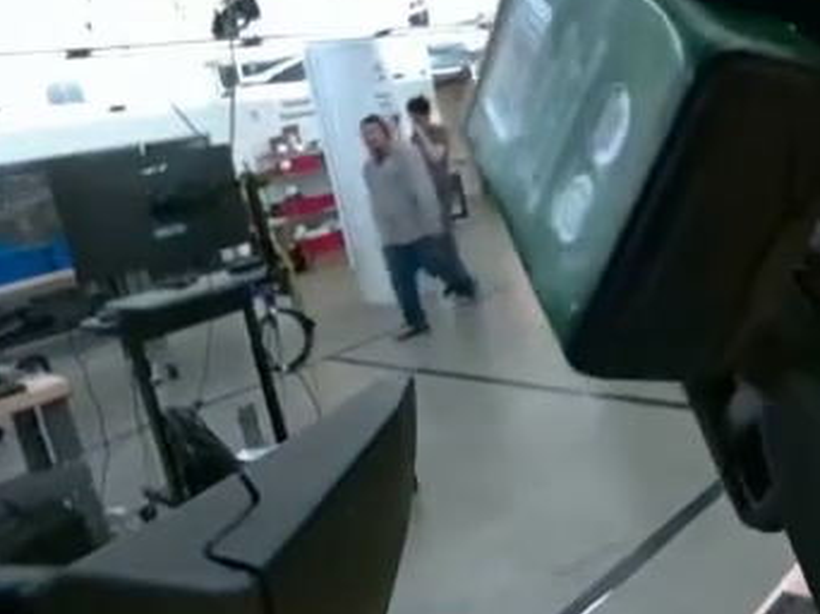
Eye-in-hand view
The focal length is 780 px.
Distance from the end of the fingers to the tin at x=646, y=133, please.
about 4.0 centimeters
